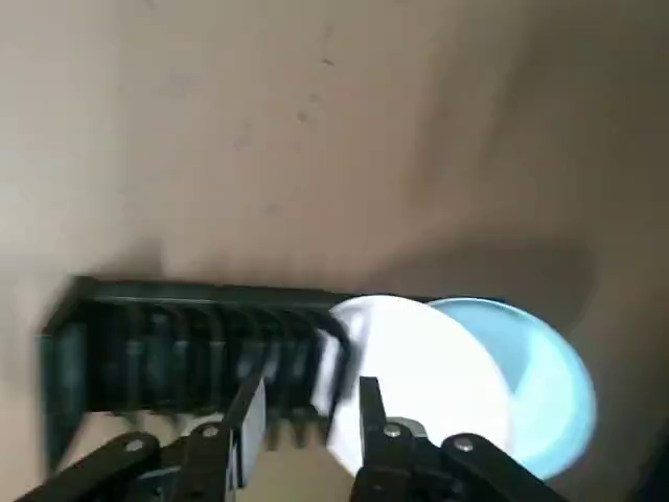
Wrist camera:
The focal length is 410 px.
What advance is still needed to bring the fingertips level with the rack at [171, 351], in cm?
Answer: about 15.5 centimetres
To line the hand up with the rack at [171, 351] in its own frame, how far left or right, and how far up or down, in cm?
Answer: 12.0 centimetres to the left and 4.1 centimetres down
